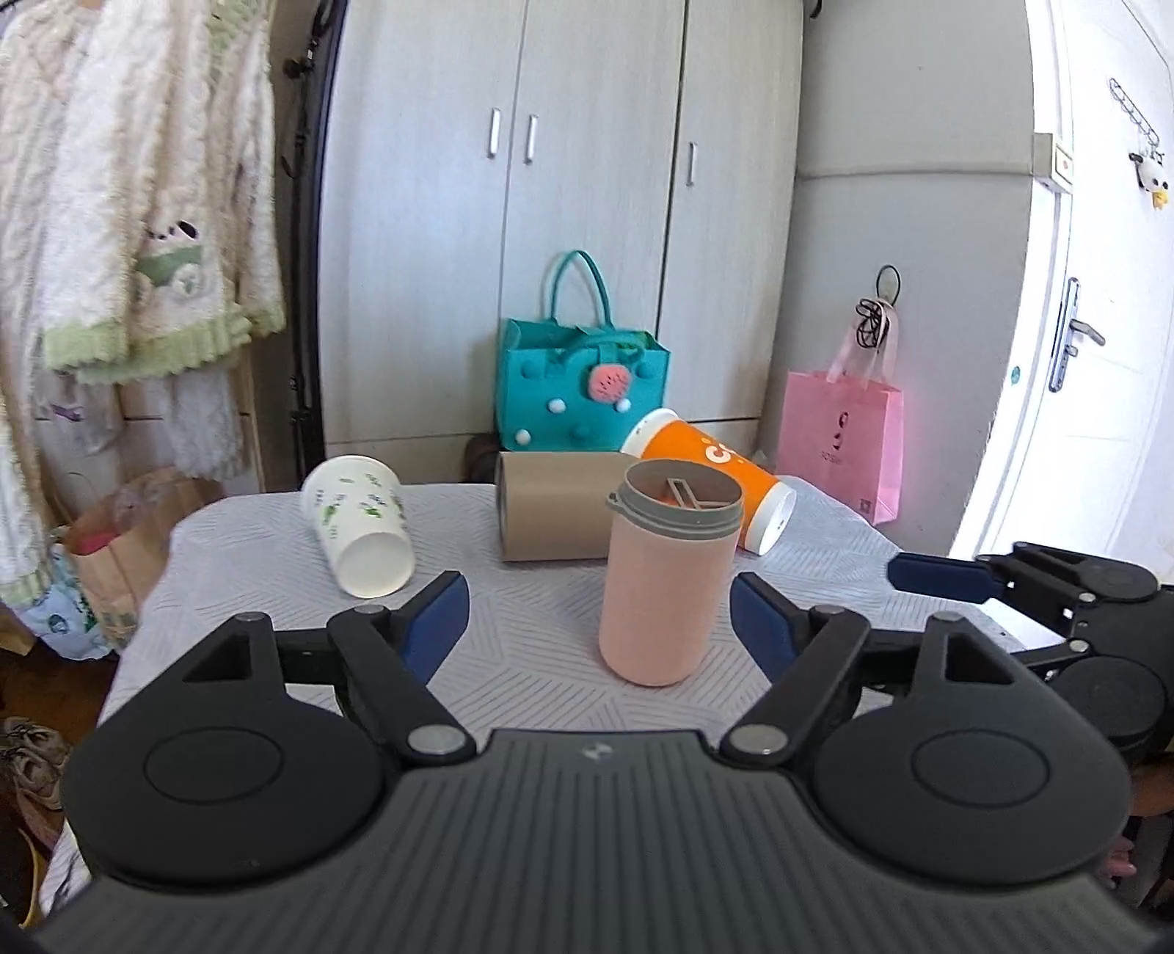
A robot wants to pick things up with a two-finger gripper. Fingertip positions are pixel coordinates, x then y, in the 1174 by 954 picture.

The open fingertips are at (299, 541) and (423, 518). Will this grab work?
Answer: Yes

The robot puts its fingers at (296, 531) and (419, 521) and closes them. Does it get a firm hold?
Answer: Yes

